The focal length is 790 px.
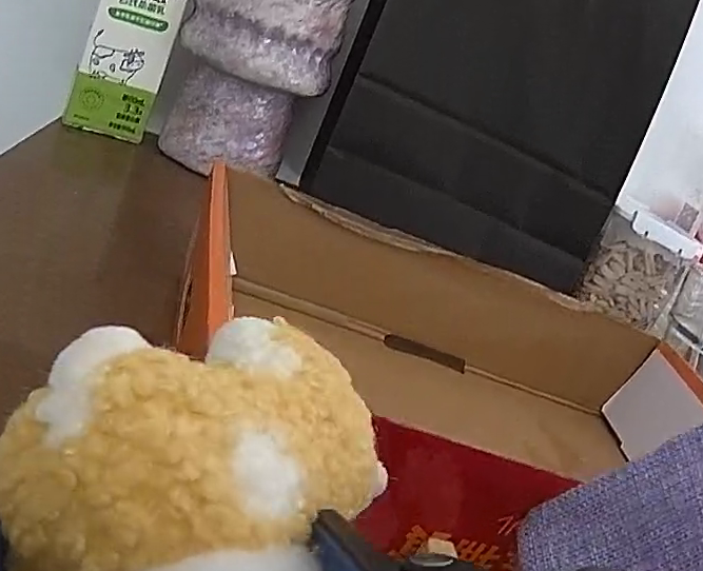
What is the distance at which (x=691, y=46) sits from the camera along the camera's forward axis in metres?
0.742

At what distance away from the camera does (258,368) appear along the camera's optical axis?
153 mm

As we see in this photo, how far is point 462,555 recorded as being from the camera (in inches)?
10.95

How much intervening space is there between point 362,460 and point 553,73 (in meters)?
0.563

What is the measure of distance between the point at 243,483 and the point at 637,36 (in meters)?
0.623

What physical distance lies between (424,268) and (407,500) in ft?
0.770

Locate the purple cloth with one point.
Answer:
(688,530)

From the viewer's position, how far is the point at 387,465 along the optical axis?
25.4cm

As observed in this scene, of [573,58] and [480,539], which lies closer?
[480,539]

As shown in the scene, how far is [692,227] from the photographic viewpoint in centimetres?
76.1

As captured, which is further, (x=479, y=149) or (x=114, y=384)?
(x=479, y=149)

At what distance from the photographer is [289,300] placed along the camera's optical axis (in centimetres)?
47.5

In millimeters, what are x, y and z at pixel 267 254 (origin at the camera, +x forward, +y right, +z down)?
(463, -49, -18)

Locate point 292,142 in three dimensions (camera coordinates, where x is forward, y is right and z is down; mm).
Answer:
(747, -54, -136)

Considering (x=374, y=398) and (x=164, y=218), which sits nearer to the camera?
(x=374, y=398)

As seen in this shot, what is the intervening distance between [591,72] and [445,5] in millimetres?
138

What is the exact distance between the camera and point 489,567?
283 mm

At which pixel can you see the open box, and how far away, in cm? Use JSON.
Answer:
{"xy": [436, 301], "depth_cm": 49.2}

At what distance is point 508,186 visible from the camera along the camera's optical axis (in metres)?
0.674
